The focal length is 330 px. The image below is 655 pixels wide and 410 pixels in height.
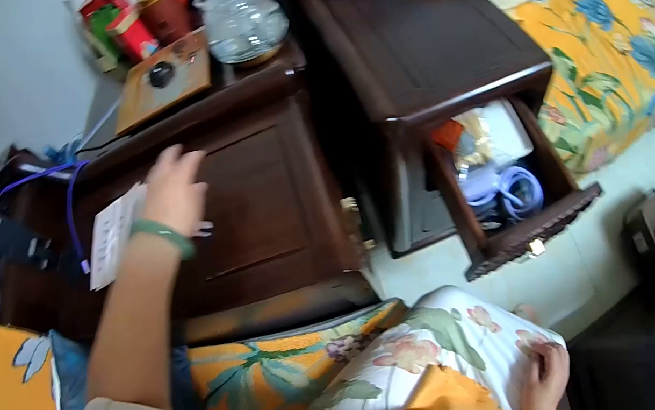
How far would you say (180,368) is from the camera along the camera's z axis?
55.4 cm

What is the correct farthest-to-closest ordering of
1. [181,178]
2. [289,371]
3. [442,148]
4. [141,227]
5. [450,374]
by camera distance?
1. [289,371]
2. [442,148]
3. [450,374]
4. [181,178]
5. [141,227]

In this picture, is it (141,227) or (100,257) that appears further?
(100,257)

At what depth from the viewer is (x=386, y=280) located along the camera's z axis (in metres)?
0.98

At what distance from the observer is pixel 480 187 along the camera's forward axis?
0.45 meters

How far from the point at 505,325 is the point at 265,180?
1.397 feet

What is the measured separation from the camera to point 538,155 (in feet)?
1.47

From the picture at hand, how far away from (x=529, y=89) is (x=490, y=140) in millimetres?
111

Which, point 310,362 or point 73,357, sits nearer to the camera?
point 73,357

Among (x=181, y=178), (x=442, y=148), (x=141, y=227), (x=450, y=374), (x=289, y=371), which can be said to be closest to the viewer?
(x=141, y=227)

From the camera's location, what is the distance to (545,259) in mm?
809

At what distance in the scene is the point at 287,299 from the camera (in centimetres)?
60.5

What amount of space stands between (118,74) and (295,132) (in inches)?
29.06

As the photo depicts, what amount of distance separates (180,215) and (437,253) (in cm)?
77.8

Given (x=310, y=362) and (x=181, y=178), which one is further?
(x=310, y=362)

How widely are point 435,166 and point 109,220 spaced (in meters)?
0.52

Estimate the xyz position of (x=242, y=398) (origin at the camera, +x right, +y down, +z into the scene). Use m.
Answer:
(-0.150, 0.376, 0.541)

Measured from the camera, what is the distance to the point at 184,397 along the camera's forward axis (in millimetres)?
522

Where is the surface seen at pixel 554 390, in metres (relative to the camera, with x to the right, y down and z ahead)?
(0.322, 0.263, 0.325)

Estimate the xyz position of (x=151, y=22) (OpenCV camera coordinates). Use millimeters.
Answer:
(-436, -454, 651)

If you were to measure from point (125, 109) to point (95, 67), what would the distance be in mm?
390

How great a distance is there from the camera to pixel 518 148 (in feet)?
1.51

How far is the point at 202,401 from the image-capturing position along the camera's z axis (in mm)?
547
